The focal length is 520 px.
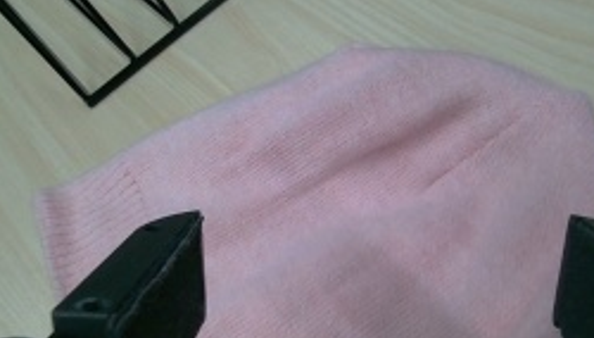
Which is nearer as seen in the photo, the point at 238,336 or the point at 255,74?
the point at 238,336

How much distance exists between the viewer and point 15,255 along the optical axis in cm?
25.2

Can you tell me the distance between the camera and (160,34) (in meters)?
0.300

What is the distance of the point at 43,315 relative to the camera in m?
0.232

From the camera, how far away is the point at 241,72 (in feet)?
0.890

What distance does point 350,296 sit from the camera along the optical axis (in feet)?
0.563

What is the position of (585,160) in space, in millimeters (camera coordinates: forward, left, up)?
(170, -98, 3)

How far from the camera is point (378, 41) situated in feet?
0.849

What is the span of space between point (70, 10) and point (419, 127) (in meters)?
0.246

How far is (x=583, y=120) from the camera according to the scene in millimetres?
174

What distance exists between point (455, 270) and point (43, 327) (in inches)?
7.00

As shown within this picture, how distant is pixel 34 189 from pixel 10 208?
0.015 m

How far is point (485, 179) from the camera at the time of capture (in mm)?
176

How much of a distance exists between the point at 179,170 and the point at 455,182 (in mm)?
110

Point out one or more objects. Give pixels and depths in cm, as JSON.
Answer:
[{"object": "beanie", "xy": [362, 229], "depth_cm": 18.2}]

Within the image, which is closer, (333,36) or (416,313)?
(416,313)

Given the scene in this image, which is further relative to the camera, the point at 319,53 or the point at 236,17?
the point at 236,17

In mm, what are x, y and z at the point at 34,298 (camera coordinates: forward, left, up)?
(237, 118, -59)
